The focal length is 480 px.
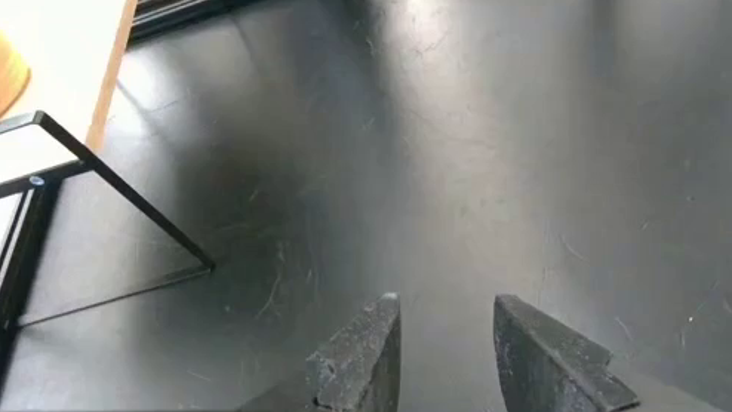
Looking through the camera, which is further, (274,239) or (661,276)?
(274,239)

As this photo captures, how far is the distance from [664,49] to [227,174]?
1.374 ft

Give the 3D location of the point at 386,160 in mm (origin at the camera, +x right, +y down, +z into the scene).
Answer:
(18, -40, 430)

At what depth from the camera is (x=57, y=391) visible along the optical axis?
0.394 m

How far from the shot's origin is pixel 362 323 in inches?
3.41

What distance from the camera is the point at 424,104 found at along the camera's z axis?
0.456m

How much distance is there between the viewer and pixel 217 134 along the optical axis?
0.518 meters

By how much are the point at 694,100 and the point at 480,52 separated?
19.5 centimetres

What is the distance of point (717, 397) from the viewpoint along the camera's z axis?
0.254 meters

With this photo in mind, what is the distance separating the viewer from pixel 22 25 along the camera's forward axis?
1.440ft

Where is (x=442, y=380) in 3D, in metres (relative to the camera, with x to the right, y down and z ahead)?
(0.050, 0.114, 0.307)

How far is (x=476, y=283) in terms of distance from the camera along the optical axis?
0.338m

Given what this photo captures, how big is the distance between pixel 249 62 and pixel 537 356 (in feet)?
1.840

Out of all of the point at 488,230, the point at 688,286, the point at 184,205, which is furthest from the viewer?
the point at 184,205

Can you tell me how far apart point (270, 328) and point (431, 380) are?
0.432 ft

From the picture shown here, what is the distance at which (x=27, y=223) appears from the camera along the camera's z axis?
505 millimetres

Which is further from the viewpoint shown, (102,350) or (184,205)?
(184,205)

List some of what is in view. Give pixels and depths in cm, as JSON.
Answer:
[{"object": "thin black shelf leg", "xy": [144, 206], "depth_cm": 35.0}]
